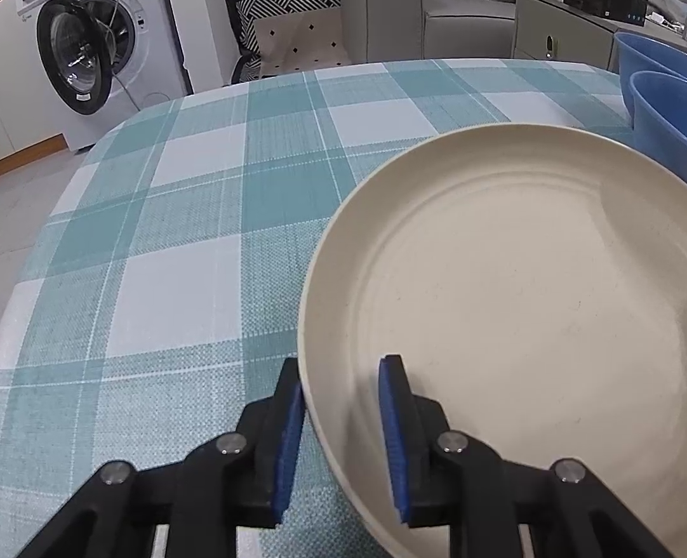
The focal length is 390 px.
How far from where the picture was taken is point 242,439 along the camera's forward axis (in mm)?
78

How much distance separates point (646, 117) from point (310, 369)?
19.8 cm

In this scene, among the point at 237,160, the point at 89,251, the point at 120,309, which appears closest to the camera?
the point at 120,309

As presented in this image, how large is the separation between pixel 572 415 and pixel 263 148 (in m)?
0.270

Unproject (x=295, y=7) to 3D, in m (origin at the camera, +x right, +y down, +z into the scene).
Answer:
(-0.231, -1.294, 1.520)

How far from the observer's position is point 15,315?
0.193 metres

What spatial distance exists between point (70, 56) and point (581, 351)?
164.9 cm

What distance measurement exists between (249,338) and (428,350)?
81 mm

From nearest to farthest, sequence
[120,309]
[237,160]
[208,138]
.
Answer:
[120,309] → [237,160] → [208,138]

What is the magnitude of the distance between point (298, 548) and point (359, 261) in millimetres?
113

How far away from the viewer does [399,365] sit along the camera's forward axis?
0.114 meters

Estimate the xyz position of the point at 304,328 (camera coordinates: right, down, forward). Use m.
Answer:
(-0.012, 0.015, 0.119)

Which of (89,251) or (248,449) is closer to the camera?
(248,449)

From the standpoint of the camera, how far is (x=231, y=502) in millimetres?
64

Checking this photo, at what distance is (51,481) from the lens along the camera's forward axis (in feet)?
0.408

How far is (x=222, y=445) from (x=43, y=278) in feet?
0.764

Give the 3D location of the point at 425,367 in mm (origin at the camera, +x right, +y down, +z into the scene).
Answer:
(30, 32, 138)

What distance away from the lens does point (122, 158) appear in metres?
0.311

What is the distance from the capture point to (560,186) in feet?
0.557

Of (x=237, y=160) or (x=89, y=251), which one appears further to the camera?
(x=237, y=160)

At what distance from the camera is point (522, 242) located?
162mm

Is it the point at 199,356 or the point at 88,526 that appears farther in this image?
the point at 199,356

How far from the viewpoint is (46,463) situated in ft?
0.426
